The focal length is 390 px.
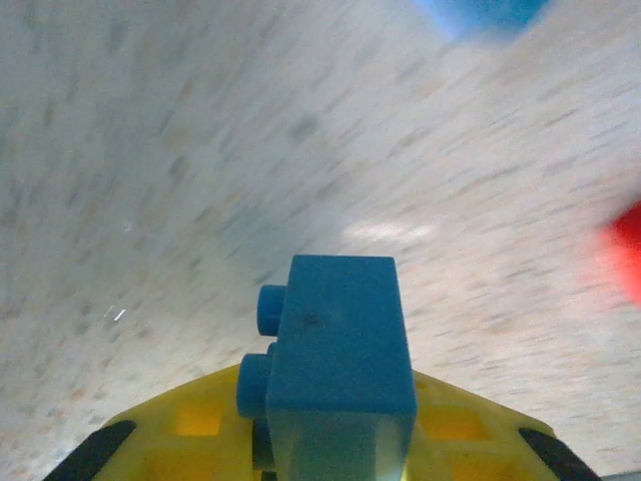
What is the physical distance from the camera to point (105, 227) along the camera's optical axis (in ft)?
0.29

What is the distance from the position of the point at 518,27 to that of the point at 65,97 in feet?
0.31

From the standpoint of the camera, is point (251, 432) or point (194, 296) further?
point (194, 296)

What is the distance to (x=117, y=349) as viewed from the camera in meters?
0.11

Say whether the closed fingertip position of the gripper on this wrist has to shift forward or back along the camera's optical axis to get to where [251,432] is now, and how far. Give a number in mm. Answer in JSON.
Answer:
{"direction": "back", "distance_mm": 31}

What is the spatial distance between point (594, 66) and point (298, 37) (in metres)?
0.07

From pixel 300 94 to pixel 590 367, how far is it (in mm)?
169

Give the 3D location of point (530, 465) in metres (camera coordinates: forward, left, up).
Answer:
(0.053, -0.029, -0.031)

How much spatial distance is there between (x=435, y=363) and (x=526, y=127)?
0.08 meters

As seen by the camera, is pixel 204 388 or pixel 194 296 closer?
pixel 204 388

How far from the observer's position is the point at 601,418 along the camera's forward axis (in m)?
0.19

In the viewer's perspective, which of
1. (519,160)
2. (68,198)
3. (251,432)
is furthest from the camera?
(519,160)

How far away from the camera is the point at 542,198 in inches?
4.40

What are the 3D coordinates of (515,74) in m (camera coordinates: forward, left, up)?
(0.091, -0.046, 0.039)

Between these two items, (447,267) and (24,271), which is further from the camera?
(447,267)

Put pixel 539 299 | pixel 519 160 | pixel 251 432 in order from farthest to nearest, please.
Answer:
pixel 539 299 → pixel 519 160 → pixel 251 432

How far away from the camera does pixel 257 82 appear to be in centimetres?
7.9

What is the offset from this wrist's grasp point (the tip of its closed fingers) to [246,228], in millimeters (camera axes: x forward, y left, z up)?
(3, 19, 37)

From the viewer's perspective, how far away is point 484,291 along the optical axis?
0.413ft

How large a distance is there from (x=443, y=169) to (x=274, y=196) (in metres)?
0.04

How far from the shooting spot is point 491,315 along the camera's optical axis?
13.3 centimetres

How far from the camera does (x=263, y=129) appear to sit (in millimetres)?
85

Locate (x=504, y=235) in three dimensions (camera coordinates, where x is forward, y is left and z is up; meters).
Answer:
(0.116, -0.055, 0.001)

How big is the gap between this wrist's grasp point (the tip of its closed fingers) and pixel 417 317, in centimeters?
4.5

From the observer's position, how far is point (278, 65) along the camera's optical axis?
79mm

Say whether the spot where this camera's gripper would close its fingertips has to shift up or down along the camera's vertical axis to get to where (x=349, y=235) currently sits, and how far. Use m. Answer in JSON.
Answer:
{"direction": "up", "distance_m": 0.035}

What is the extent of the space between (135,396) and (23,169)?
0.07 metres
